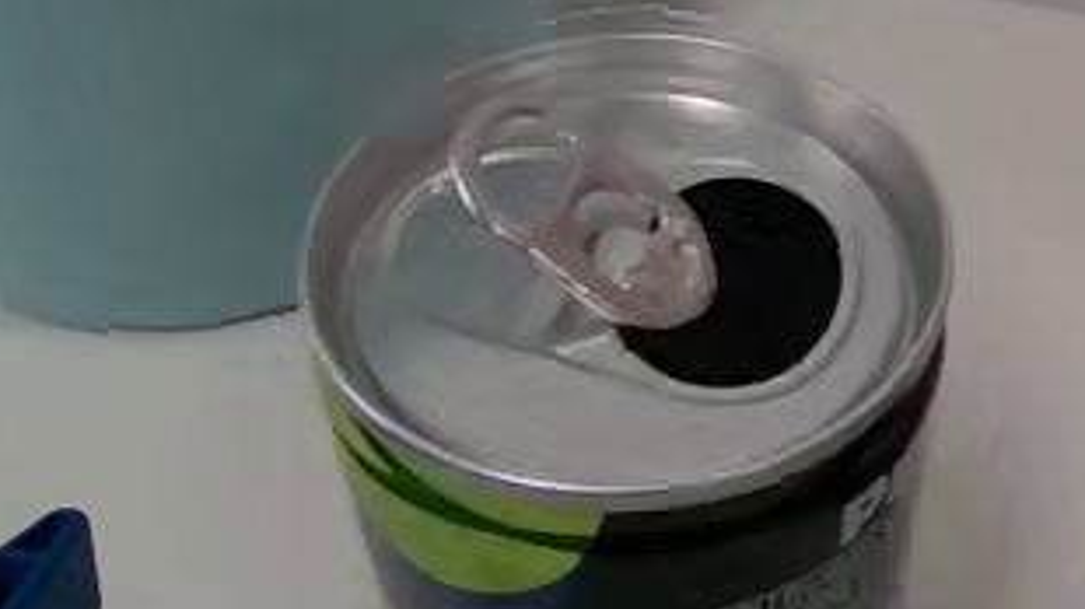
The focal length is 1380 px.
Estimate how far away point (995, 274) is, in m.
0.247
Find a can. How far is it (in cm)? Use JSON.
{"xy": [631, 411], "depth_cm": 10.0}
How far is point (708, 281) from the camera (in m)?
0.110
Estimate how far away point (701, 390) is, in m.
0.101
